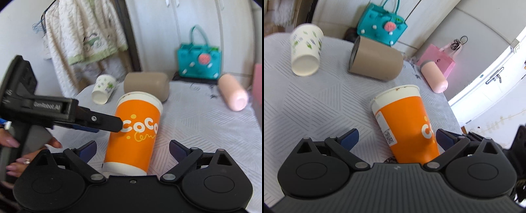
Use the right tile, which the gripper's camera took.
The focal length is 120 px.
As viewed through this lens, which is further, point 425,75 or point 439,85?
point 425,75

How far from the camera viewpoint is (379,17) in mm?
588

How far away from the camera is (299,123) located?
12.3 cm

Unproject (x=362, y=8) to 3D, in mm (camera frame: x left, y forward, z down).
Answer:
(241, 642, -654)

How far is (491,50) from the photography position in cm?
61.3

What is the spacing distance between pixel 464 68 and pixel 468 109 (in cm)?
56.0

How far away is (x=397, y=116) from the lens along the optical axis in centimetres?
15.3

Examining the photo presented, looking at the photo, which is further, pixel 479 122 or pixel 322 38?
pixel 479 122

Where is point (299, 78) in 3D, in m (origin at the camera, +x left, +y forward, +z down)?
(0.163, 0.154, -0.039)

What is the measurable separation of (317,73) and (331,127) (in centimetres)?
10.7

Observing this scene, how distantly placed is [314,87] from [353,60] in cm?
8.2

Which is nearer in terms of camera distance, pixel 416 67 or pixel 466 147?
pixel 466 147

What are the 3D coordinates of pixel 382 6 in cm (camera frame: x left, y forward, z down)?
(9.6, 64.3, -65.2)

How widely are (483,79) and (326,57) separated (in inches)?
38.44

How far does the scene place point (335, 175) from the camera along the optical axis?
47 millimetres

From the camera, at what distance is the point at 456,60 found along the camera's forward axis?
34.03 inches

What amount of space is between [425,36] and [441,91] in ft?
3.107

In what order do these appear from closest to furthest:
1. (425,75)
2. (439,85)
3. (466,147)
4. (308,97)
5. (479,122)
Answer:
(466,147) → (308,97) → (439,85) → (425,75) → (479,122)

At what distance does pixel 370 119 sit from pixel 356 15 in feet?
2.756

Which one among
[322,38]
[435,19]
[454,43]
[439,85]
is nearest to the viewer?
[322,38]

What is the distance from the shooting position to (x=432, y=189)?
0.042m

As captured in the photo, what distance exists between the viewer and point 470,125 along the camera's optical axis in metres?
1.645

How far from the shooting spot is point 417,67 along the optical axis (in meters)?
0.439
